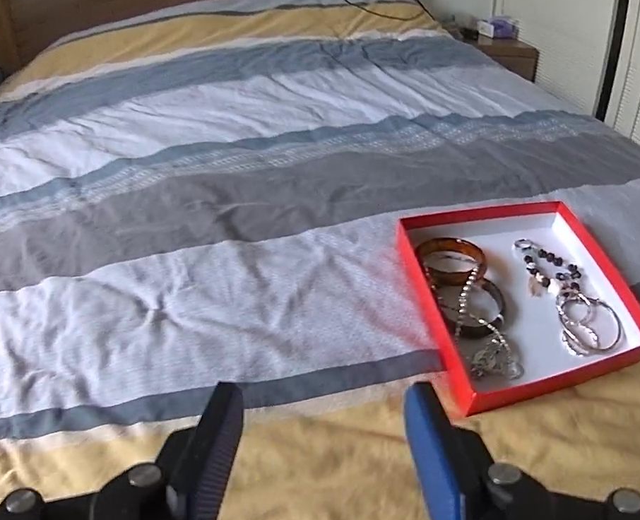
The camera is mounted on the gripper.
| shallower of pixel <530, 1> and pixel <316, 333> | pixel <316, 333> |
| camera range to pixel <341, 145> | 62.9 cm |
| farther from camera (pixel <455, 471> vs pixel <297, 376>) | pixel <297, 376> |
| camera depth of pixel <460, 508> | 6.7 cm |
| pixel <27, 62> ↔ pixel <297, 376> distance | 190.7 cm |
